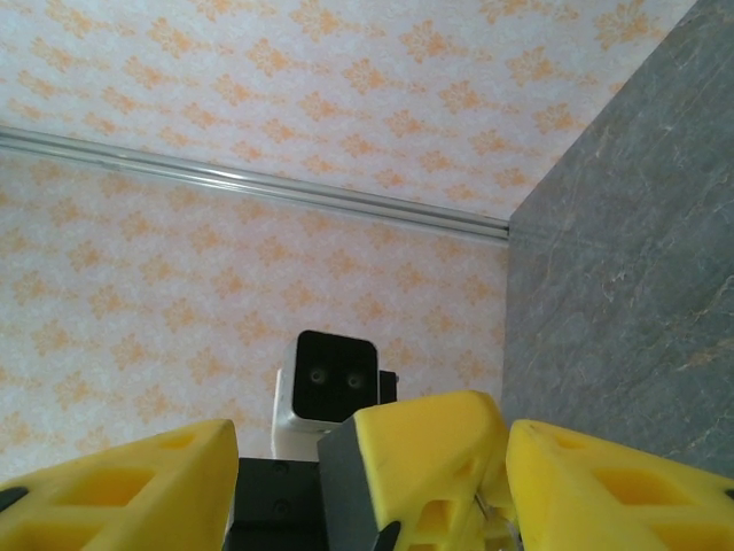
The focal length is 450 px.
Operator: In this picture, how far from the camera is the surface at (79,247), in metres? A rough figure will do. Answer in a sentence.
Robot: From where the picture was taken, the surface at (79,247) is about 0.76 m away.
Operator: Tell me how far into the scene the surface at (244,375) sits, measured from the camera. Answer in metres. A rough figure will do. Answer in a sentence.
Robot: Relative to the camera, the surface at (244,375) sits at a depth of 0.72 m.
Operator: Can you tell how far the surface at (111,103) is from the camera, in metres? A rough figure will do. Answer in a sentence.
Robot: Along the camera's viewing axis, the surface at (111,103) is 0.69 m out.
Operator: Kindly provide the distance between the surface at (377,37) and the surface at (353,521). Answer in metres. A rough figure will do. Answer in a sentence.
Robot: A straight line from the surface at (377,37) to the surface at (353,521) would be 0.51 m long.
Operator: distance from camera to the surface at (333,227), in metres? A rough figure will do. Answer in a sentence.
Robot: The camera is separated from the surface at (333,227) by 0.82 m.
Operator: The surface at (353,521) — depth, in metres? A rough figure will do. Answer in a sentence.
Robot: The estimated depth of the surface at (353,521) from the camera is 0.12 m.
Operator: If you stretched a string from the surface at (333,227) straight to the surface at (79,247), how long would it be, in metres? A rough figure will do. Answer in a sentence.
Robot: As the crow flies, the surface at (333,227) to the surface at (79,247) is 0.43 m.
